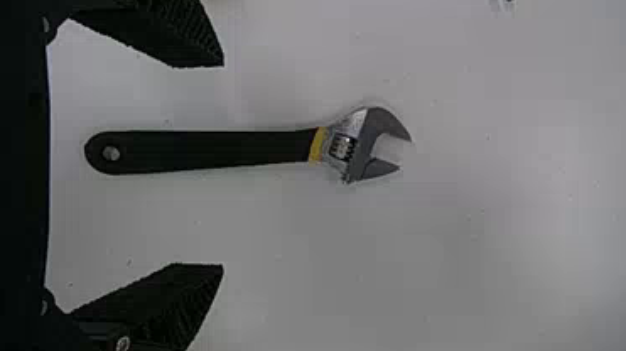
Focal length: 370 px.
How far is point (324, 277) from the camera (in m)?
0.252
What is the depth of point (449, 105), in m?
0.257
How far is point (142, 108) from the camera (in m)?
0.215
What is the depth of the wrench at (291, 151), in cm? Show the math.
Actual span: about 19.2 cm
Edges: (97, 170), (411, 140)
Apparent span = sqrt((411 - 97)^2 + (170 - 140)^2) = 315 px
Depth = focal length * actual span / apparent span = 370 * 19.2 / 315 = 22.6 cm
